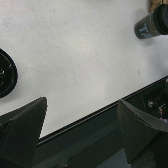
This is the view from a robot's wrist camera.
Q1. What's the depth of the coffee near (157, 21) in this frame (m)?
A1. 0.377m

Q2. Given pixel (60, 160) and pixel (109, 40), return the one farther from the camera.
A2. pixel (109, 40)

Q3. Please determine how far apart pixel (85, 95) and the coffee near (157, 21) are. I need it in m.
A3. 0.287m

